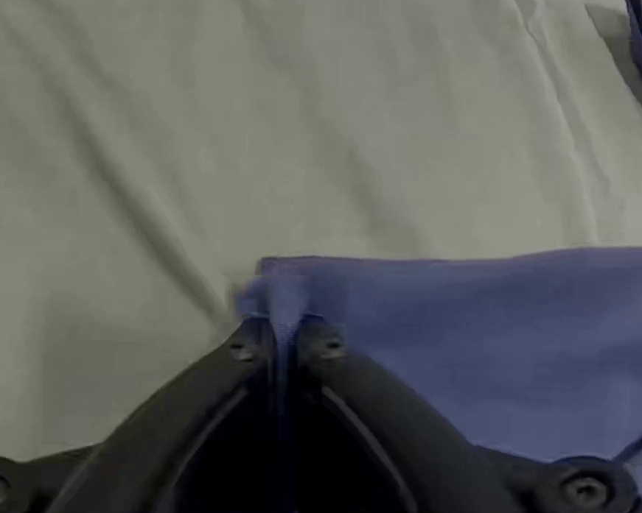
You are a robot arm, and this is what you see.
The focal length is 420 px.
Estimate the distance from the camera to pixel (474, 303).

roughly 130 mm

Would pixel (611, 60) be more than 300 mm from the camera in this shot?

no

Tell me the distance from the viewpoint to pixel (204, 188).

roughly 126 mm

